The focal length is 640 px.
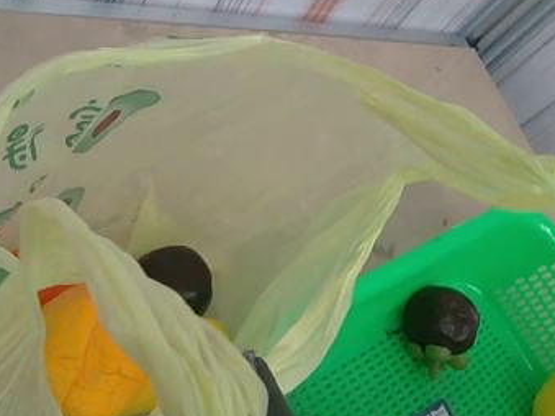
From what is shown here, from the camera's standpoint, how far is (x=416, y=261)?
0.50 metres

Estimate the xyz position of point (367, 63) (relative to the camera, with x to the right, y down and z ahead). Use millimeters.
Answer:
(106, -172, 759)

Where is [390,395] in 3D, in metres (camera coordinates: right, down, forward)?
(0.091, 0.152, 0.540)

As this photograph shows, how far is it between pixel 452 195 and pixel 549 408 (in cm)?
23.4

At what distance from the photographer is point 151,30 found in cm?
61.6

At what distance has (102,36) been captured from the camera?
0.58 m

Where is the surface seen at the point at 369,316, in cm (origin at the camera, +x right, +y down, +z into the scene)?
(7.2, 8.6, 52.4)

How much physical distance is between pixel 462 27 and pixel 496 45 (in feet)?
0.18

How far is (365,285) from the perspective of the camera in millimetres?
468

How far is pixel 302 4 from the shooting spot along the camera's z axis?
2.457ft

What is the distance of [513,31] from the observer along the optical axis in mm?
904

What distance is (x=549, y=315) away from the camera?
0.61m

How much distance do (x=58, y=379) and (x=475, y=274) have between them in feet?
1.40

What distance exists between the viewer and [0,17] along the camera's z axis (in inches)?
20.94

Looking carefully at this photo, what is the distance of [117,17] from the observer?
0.62 m

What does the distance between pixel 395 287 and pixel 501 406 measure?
0.621 feet
